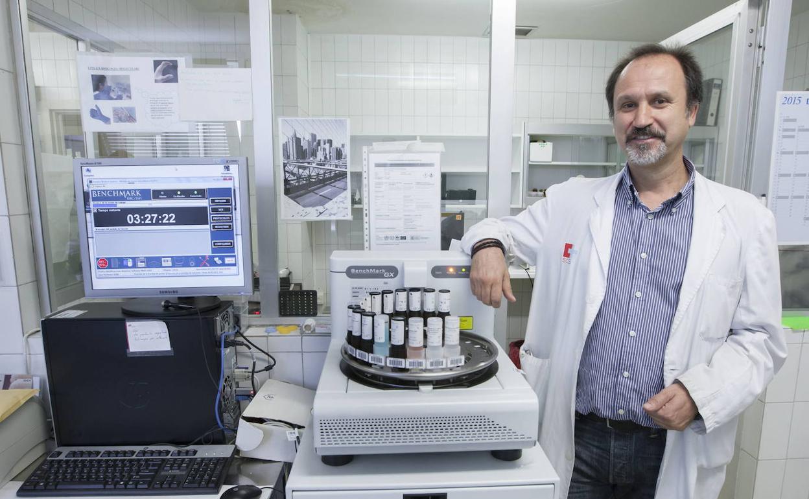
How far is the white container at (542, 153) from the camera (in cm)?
428.1
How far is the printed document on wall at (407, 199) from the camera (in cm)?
144.3
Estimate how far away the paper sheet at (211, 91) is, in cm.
139.6
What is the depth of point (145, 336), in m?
1.14
